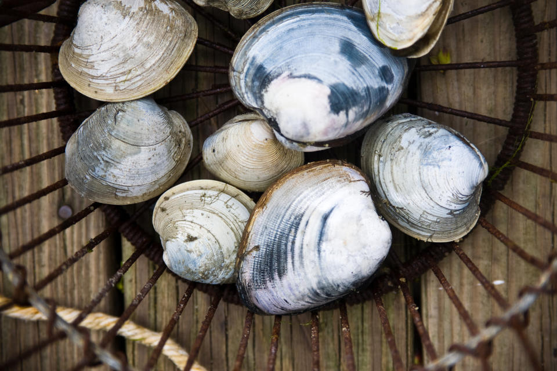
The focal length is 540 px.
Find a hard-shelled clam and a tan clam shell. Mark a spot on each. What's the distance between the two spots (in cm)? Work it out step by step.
Hard-shelled clam: at (316, 74), depth ≈ 29.3 cm
Tan clam shell: at (424, 177), depth ≈ 30.7 cm
Difference across the image ≈ 8.4 cm
Depth difference = 30.7 - 29.3 = 1.4 cm
Distance = √(difference across the image² + depth difference²) = √(8.4² + 1.4²) = 8.5 cm
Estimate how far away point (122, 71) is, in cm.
31.8
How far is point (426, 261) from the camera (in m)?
0.329
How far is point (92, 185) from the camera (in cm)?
32.4
